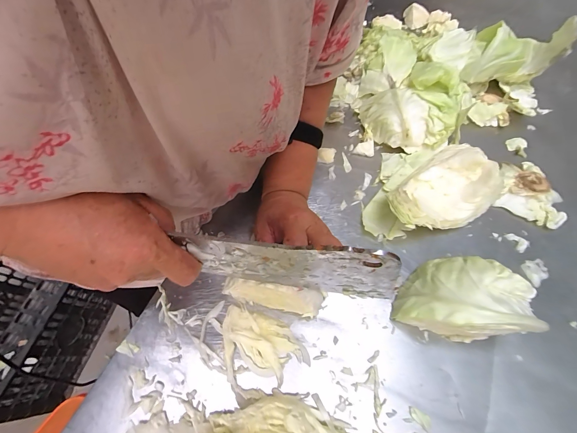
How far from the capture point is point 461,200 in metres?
0.356

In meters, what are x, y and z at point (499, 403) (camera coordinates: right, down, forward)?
(0.216, 0.191, 0.285)

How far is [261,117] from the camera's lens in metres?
0.197

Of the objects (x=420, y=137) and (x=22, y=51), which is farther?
(x=420, y=137)

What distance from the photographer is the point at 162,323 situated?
30.8 centimetres

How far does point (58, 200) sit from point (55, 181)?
0.094ft

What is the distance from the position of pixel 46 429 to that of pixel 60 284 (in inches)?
23.86

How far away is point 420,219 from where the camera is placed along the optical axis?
1.066ft

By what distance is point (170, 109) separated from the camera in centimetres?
16.1

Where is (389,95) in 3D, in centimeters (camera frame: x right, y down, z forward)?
(15.0, -18.1, 41.7)

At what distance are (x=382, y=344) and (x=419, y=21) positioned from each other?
60.9 cm

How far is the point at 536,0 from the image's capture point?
61.5 cm

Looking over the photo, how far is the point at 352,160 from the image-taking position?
412 mm

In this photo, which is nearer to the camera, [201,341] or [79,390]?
[201,341]

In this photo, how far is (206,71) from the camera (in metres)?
0.150

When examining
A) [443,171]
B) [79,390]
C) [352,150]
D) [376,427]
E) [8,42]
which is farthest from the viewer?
[79,390]

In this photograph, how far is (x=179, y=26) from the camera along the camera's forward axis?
0.129m

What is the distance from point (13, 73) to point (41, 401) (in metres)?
1.161

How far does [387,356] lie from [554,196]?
1.056 ft

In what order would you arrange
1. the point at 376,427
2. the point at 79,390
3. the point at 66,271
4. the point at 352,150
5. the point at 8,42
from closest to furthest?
1. the point at 8,42
2. the point at 66,271
3. the point at 376,427
4. the point at 352,150
5. the point at 79,390

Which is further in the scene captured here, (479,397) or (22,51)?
(479,397)

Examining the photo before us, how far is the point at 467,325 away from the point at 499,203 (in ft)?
0.709

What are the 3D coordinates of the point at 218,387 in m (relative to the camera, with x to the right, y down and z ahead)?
(-0.071, 0.173, 0.283)
